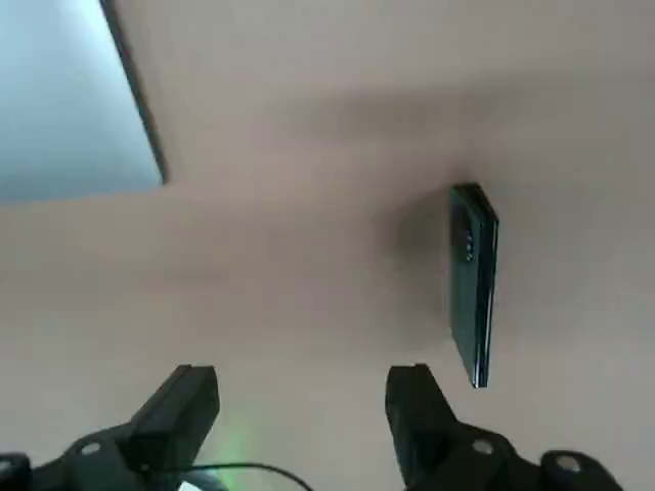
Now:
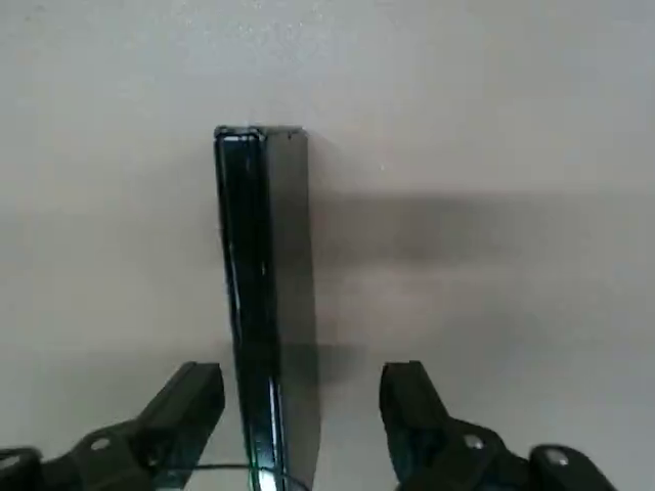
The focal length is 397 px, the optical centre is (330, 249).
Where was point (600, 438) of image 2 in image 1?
[627, 321]
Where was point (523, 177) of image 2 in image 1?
[590, 196]
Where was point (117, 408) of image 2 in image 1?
[362, 324]
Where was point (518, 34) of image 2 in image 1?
[592, 130]
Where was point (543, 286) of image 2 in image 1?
[599, 248]
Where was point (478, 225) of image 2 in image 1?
[564, 221]
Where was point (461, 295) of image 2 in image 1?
[553, 255]
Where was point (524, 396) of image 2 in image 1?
[585, 303]
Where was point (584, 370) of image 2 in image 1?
[620, 288]
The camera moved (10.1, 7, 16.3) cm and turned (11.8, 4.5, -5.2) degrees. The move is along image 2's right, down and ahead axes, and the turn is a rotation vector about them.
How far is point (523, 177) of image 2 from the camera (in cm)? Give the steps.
Match in image 1: (590, 196)
Lens distortion: small
Without the rotation = (590, 196) rotated by (-11.8, -4.5, 5.2) degrees = (547, 300)
Shift in y = 300 − 177 = 123 px
Pixels from centre = 300 − 249 = 51 px
Depth = (focal length × move down − pixels from centre × move ahead) ÷ shift = (397 × 7 − 51 × 16.3) ÷ 123 = (2779 − 831.3) ÷ 123 = 1947.7 ÷ 123 = 15.8 cm
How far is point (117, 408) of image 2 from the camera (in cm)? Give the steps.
Match in image 1: (362, 324)
Lens distortion: small
Without the rotation = (362, 324) rotated by (-11.8, -4.5, 5.2) degrees = (321, 414)
Shift in x = 321 − 117 = 204 px
Pixels from centre = 321 − 330 = -9 px
Depth = (focal length × move right − pixels from centre × move ahead) ÷ shift = (397 × 10.1 − (-9) × 16.3) ÷ 204 = (4009.7 − (-146.7)) ÷ 204 = 4156.4 ÷ 204 = 20.4 cm
